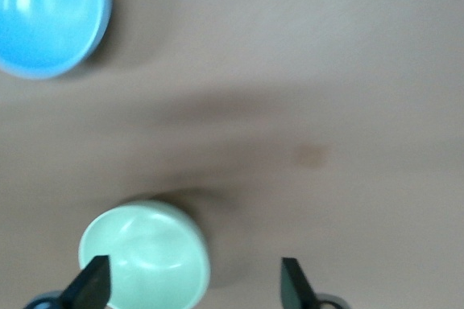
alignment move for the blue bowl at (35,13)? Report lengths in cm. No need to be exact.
17 cm to the left; 18 cm up
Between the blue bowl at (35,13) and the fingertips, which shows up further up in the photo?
the blue bowl at (35,13)
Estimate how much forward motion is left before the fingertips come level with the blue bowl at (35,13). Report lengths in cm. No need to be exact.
around 16 cm
